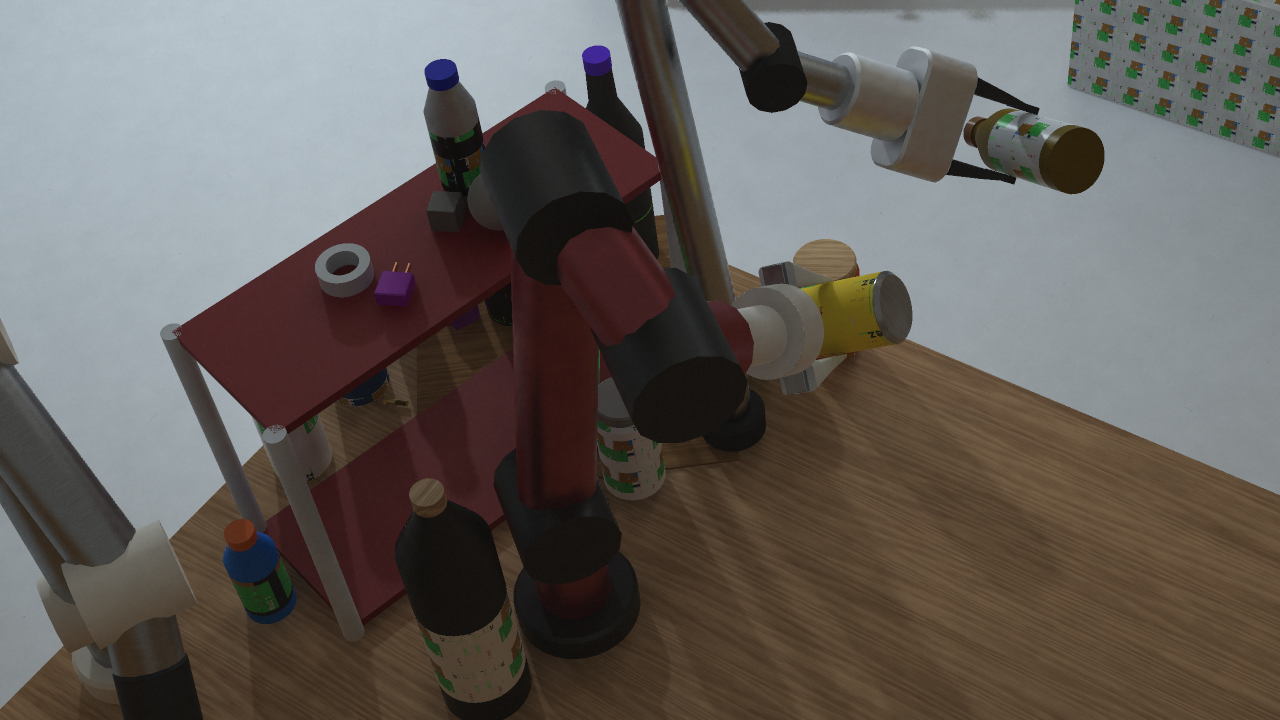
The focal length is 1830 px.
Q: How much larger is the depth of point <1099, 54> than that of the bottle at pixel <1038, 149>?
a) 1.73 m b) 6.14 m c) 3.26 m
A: a
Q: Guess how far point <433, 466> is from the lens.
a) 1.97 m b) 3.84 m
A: a
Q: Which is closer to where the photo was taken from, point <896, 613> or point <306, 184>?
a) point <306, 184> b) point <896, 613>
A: b
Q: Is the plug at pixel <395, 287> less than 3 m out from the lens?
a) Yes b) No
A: a
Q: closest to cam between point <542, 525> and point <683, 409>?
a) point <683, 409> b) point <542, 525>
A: a
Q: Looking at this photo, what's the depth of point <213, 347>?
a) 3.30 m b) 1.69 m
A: b
